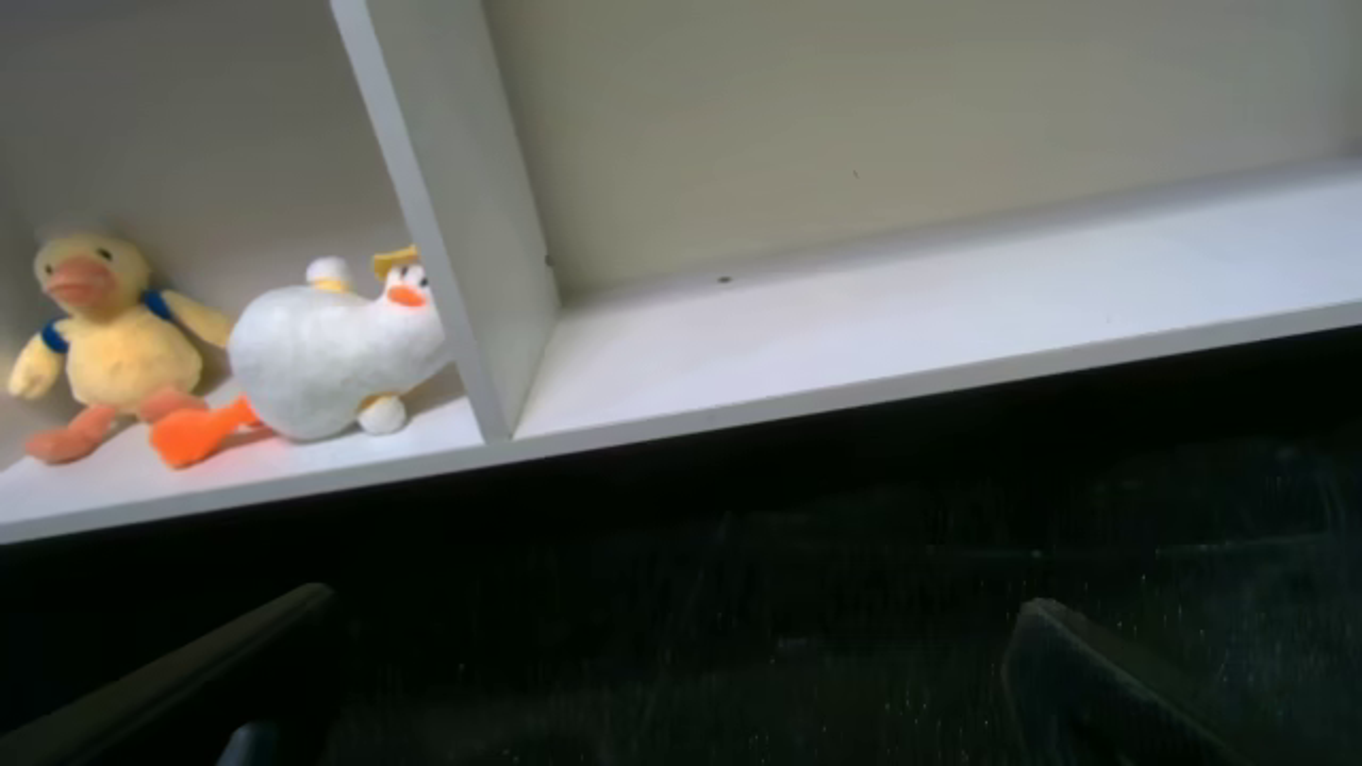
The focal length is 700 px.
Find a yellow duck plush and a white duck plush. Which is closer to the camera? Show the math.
Yellow duck plush: at (96, 343), depth ≈ 39.1 cm
White duck plush: at (322, 362), depth ≈ 31.9 cm
Compare the depths: 31.9 < 39.1
Closer: white duck plush
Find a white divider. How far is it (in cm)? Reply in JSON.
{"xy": [458, 213], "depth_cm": 30.1}
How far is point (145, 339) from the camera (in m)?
0.398
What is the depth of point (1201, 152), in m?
0.439
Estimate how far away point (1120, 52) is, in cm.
41.1
